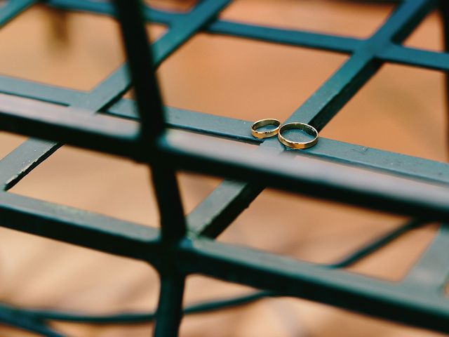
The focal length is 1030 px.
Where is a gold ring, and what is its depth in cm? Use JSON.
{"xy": [302, 128], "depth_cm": 57.0}
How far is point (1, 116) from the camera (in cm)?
47.9
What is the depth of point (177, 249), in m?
0.505
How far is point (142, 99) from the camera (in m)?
0.456
